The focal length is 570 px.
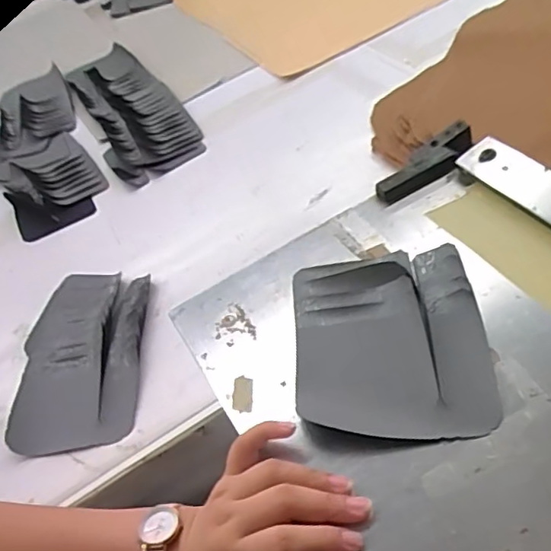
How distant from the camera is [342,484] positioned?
339mm

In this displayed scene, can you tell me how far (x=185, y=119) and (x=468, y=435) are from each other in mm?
717

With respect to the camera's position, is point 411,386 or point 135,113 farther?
point 135,113

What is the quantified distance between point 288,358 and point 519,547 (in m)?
0.18

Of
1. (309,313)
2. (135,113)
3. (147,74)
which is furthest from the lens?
(147,74)

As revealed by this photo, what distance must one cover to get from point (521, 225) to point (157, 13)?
1.02 meters

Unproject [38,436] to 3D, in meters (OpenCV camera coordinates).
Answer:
(-0.230, 0.156, 0.557)

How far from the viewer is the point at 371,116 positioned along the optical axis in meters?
0.79

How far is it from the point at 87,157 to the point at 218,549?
0.71 m

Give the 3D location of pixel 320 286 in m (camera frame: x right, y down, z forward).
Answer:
(0.035, 0.009, 0.446)

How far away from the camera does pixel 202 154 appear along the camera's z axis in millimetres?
856

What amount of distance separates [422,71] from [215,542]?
749mm

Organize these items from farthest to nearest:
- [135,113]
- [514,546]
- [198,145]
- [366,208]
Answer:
[135,113]
[198,145]
[366,208]
[514,546]

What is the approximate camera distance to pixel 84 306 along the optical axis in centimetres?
66.5

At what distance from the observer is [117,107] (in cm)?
99.3

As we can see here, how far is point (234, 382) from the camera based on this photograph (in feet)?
1.35

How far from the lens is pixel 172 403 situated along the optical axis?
1.809ft

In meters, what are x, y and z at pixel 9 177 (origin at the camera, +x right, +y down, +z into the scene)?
(-0.423, -0.156, 0.912)

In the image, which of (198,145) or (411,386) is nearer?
(411,386)

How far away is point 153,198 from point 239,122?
21.4cm

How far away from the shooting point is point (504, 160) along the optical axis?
48.1cm

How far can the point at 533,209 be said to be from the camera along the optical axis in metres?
0.45
